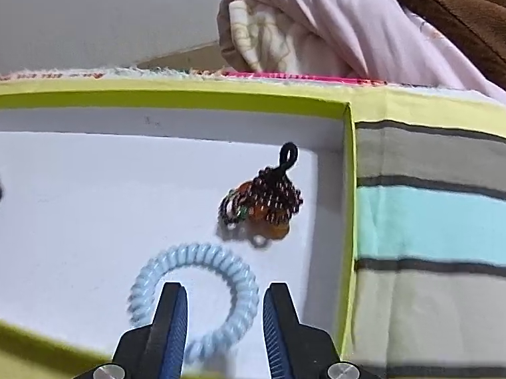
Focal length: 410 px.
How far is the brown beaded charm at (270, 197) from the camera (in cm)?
18.6
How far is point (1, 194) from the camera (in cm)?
22.6
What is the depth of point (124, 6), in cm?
109.7
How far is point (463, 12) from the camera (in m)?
0.374
